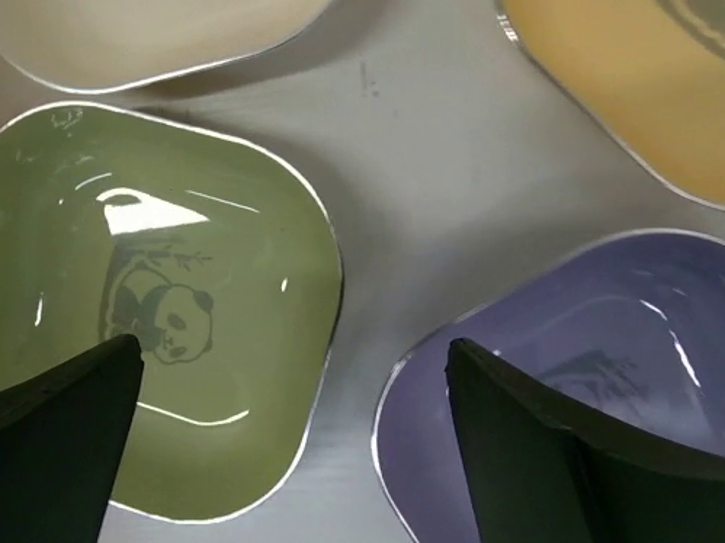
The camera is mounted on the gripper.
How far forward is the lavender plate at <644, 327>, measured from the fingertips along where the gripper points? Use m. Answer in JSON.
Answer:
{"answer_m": 0.040}
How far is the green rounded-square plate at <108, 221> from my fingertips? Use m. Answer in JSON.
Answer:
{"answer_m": 0.121}
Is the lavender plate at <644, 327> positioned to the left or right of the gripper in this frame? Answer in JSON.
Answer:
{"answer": "right"}
